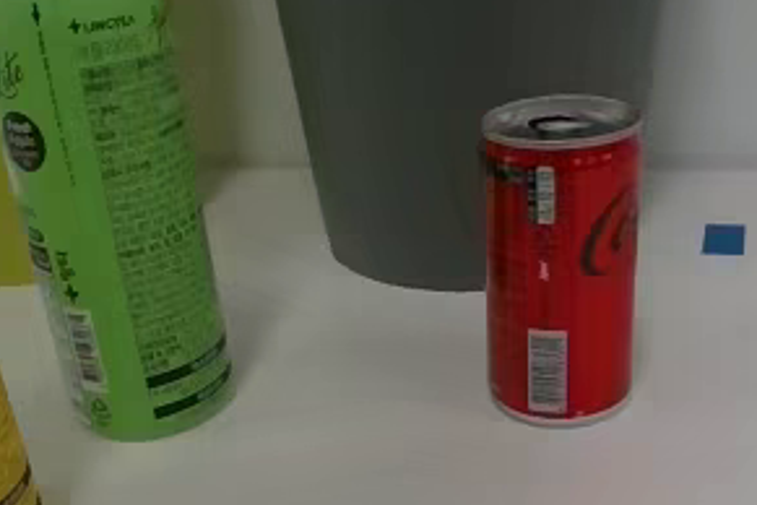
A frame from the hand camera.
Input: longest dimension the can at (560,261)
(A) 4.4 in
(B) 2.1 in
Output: A
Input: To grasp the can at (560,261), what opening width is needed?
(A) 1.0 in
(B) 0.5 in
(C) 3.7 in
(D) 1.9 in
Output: D
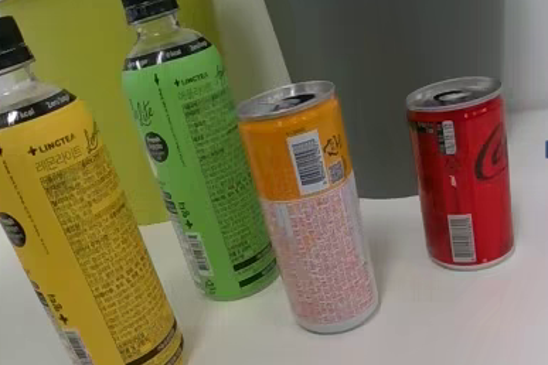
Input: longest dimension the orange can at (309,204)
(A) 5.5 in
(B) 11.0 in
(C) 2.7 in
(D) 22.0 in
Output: A
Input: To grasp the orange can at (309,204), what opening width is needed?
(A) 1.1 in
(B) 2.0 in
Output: B
